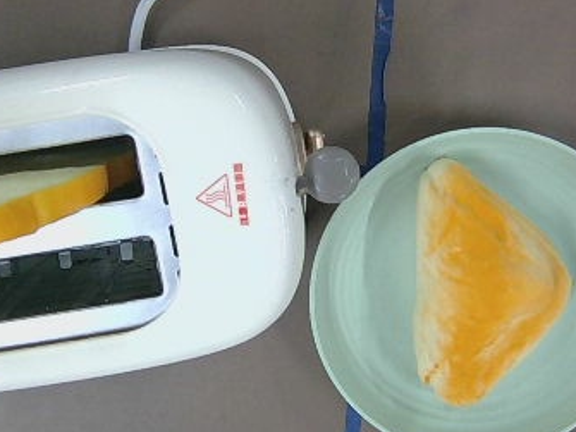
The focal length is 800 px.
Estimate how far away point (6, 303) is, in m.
0.353
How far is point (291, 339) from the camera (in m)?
0.496
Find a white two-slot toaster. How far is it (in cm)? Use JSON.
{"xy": [172, 271], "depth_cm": 32.7}
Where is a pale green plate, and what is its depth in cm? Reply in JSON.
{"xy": [365, 267], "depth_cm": 48.2}
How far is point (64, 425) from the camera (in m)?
0.507
